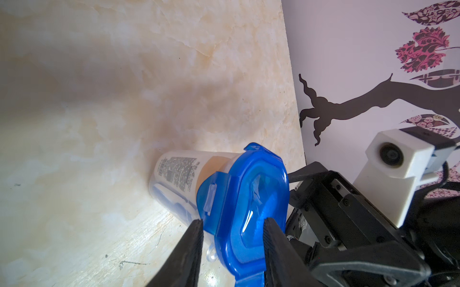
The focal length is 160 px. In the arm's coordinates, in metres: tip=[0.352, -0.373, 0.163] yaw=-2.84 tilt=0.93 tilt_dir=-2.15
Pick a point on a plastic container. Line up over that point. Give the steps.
Plastic container: pixel (174, 201)
Going straight down, the gripper lands at: (230, 227)
Offset right in the image ≈ 0.002 m
Offset up in the image ≈ -0.002 m
Image right, in the arm's axes = (cos(yaw), sin(yaw)) = (cos(-2.84), sin(-2.84)) = (-0.955, -0.297)
Image up, in the arm's axes = (-sin(yaw), cos(yaw)) = (0.297, -0.955)
Move = offset right × image right + offset up × image up = 0.002 × (-0.955, -0.297) + (-0.002) × (0.297, -0.955) = (-0.003, 0.001) m
Goal = tip + move = (0.352, -0.373) + (-0.003, 0.001) = (0.349, -0.372) m
Distance to move = √((-0.003)² + 0.001²) = 0.003 m
Already lined up (within 0.02 m)? 0.003 < 0.02, so yes
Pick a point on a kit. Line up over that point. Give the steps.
Kit: pixel (174, 171)
Going straight down, the gripper lands at: (230, 227)
Offset right in the image ≈ 0.005 m, after correcting for the viewing angle (in raw pixels, the point is left of the landing spot)
Offset up in the image ≈ 0.024 m
Image right, in the arm's axes = (cos(yaw), sin(yaw)) = (cos(-2.84), sin(-2.84)) = (-0.955, -0.297)
Image up, in the arm's axes = (-sin(yaw), cos(yaw)) = (0.297, -0.955)
Move = offset right × image right + offset up × image up = 0.005 × (-0.955, -0.297) + 0.024 × (0.297, -0.955) = (0.002, -0.024) m
Goal = tip + move = (0.352, -0.373) + (0.002, -0.024) = (0.354, -0.397) m
Distance to move = √(0.002² + (-0.024)²) = 0.024 m
Already lined up (within 0.02 m)? 0.024 ≥ 0.02, so no
